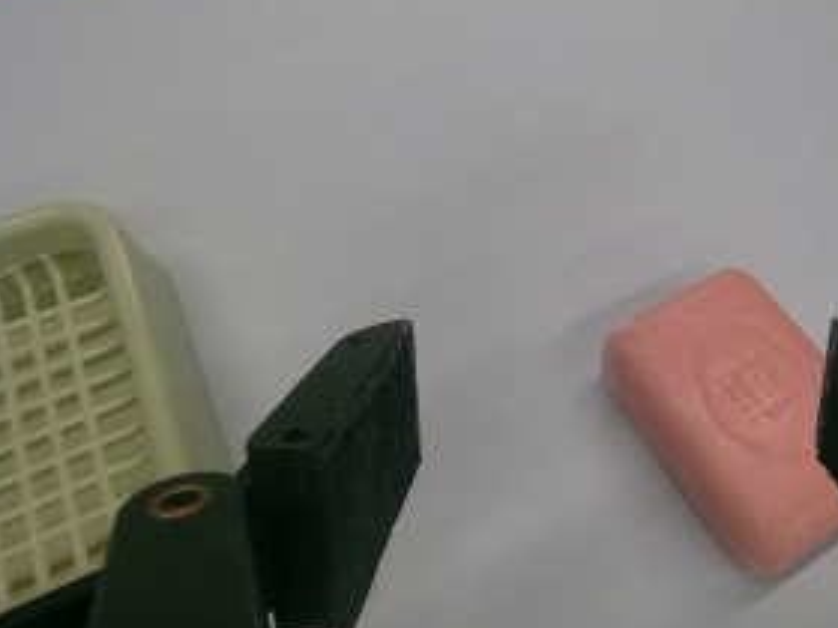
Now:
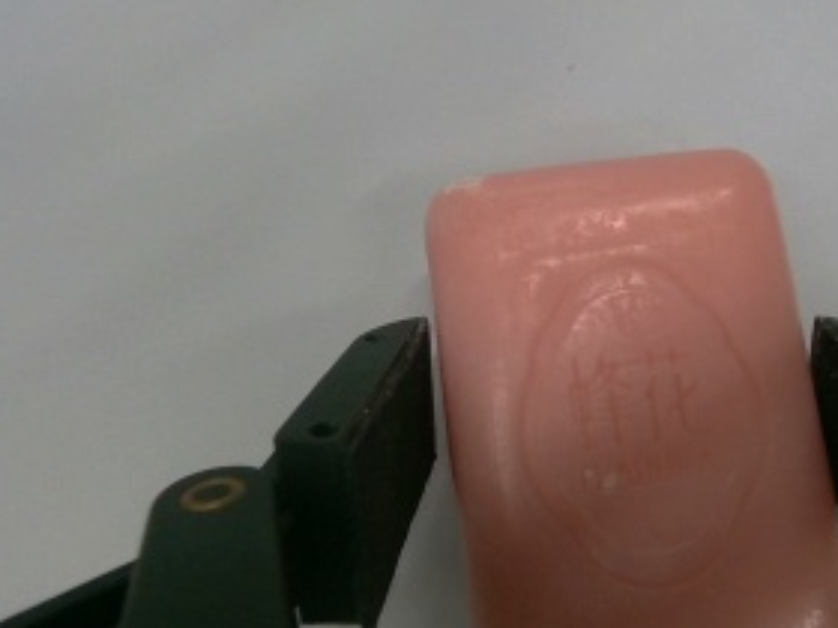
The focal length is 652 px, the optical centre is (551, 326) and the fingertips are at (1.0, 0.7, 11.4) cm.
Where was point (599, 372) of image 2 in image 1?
[732, 378]
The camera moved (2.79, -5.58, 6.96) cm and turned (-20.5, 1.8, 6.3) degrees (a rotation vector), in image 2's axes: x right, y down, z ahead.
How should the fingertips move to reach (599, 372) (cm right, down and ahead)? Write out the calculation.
Same point in image 1: (732, 378)
Lens distortion: small
Corrected for the turn = (732, 378) rotated by (20.5, -1.8, -6.3) degrees = (709, 121)
Shift in y = 121 - 372 = -251 px
Pixels from centre = 121 - 326 = -205 px
Depth = (focal length * move down - pixels from centre * move ahead) / shift = (652 * (-5.58) - (-205) * 6.96) / (-251) = (-3638.16 - (-1426.8)) / (-251) = -2211.36 / (-251) = 8.8 cm
Right of the camera = (x - centre x) * depth / focal length = (599 - 551) * 8.8 / 652 = 0.6 cm
Down from the camera = (y - centre y) * depth / focal length = (372 - 326) * 8.8 / 652 = 0.6 cm
From the fingertips = (right, down, depth) - fingertips = (0.6, 0.6, 8.8) - (1.0, 0.7, 11.4) = (-0.4, -0.1, -2.6) cm
Between the fingers? yes
